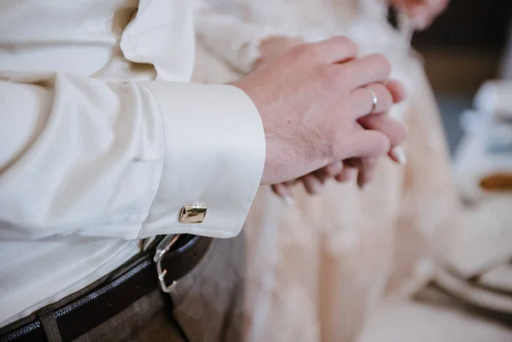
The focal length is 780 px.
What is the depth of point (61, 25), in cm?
54.6
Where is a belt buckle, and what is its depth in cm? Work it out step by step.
Position in the image: (159, 258)
Edge pixels: (164, 291), (165, 236)
Size in the image = sqrt((165 - 164)^2 + (291 - 236)^2) = 55 px
Real size ≈ 4.2 cm
Depth = focal length * real size / size in the image = 780 * 4.2 / 55 = 59.6 cm
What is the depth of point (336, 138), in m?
0.610
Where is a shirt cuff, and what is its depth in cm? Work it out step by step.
Position in the image: (206, 158)
Edge pixels: (200, 233), (212, 86)
Size in the image = sqrt((212 - 200)^2 + (233 - 86)^2) = 147 px
Real size ≈ 10.3 cm
Depth = focal length * real size / size in the image = 780 * 10.3 / 147 = 54.7 cm
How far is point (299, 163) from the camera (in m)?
0.593
